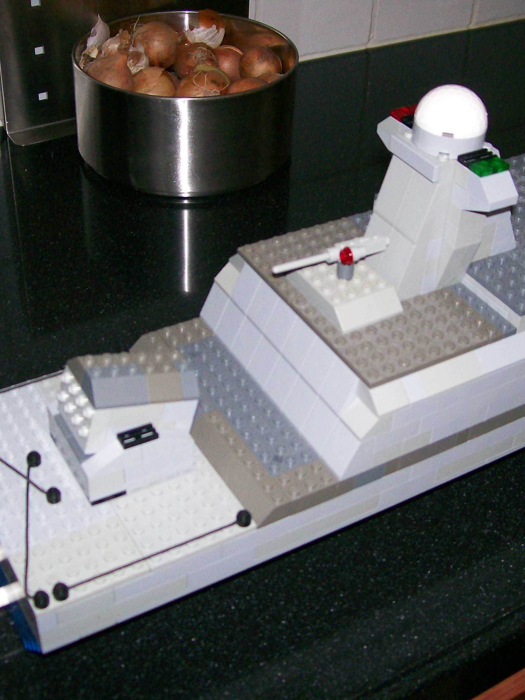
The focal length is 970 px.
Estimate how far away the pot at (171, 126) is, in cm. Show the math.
Edge pixels: (75, 104), (294, 104)
Actual size ≈ 15.5 cm
Apparent size = 294 - 75 = 219 px
Depth = focal length * actual size / apparent size = 970 * 15.5 / 219 = 68.7 cm
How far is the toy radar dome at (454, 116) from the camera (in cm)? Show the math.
Edge pixels: (413, 122), (487, 122)
Actual size ≈ 3.2 cm
Apparent size = 487 - 413 = 74 px
Depth = focal length * actual size / apparent size = 970 * 3.2 / 74 = 41.9 cm
